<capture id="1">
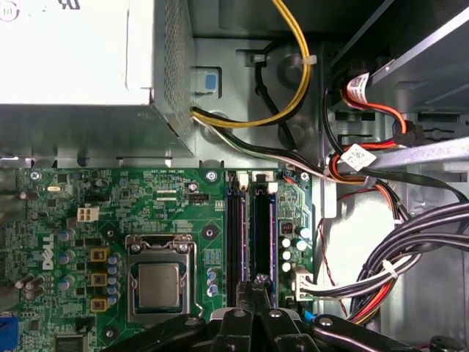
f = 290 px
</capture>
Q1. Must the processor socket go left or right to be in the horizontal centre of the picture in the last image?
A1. Right.

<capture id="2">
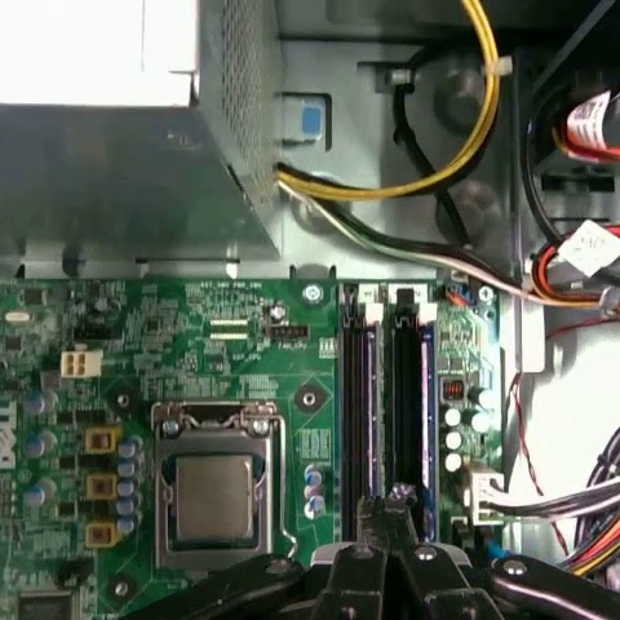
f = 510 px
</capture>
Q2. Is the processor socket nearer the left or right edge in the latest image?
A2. Left.

